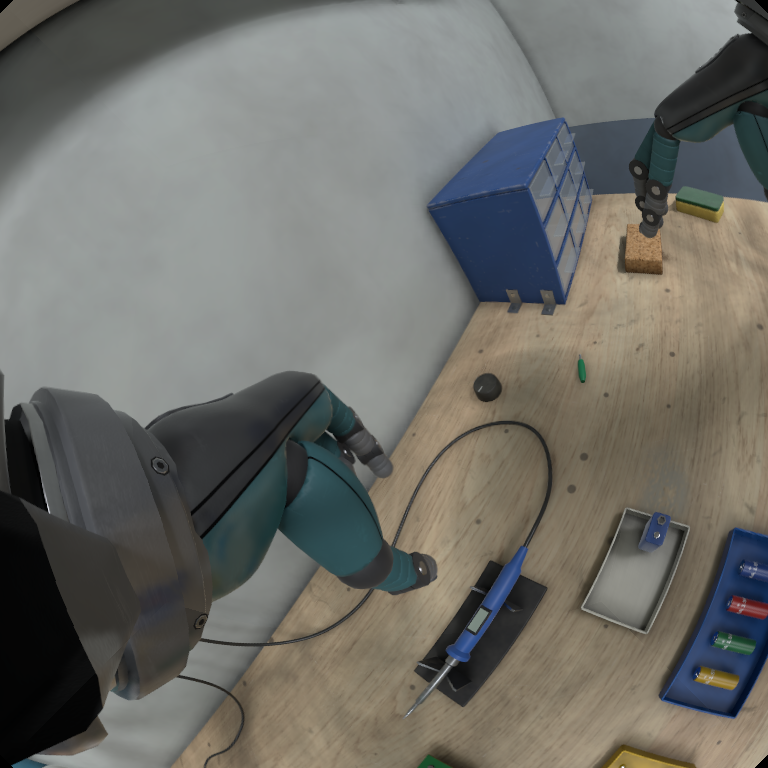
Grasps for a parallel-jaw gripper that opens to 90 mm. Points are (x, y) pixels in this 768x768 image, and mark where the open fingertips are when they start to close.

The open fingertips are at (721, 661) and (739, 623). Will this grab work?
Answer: Yes

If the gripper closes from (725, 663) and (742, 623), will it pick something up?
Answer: Yes

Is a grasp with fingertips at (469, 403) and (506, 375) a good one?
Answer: Yes

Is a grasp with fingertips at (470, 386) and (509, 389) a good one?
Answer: Yes

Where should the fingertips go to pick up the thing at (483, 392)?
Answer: [[470, 400], [508, 378]]

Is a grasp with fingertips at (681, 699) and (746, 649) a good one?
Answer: No

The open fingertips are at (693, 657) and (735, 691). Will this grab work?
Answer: Yes

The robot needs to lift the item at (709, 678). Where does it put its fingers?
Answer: [[703, 695], [723, 657]]

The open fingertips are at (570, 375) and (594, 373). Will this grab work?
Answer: Yes

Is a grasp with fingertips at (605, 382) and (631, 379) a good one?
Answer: No

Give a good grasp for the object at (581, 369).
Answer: [[569, 371], [594, 367]]

